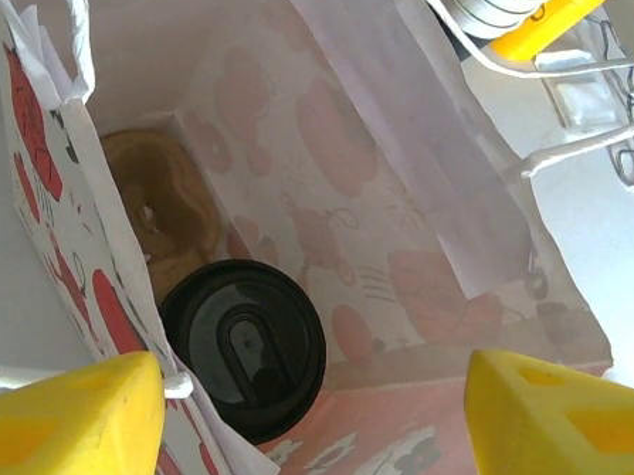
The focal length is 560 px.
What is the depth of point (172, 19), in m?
0.27
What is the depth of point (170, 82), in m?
0.34
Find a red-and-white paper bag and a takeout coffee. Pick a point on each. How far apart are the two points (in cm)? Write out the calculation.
Red-and-white paper bag: pixel (403, 116), depth ≈ 21.8 cm
Takeout coffee: pixel (244, 346), depth ≈ 27.6 cm
Difference in the image plane ≈ 12.8 cm
Depth difference = 27.6 - 21.8 = 5.8 cm
Distance = √(difference in the image plane² + depth difference²) = √(12.8² + 5.8²) = 14.1 cm
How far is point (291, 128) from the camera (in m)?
0.28
